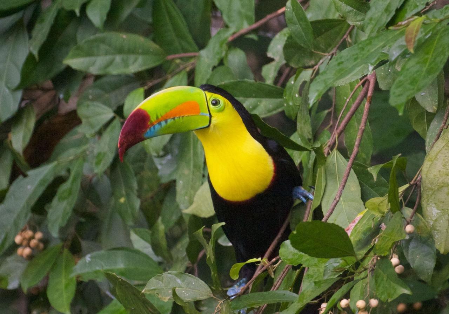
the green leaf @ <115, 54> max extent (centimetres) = 14.8
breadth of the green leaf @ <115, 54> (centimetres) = 6.2
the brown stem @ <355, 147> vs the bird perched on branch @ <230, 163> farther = bird perched on branch
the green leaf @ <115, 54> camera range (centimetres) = 123.9
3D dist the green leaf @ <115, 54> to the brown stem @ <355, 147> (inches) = 19.9
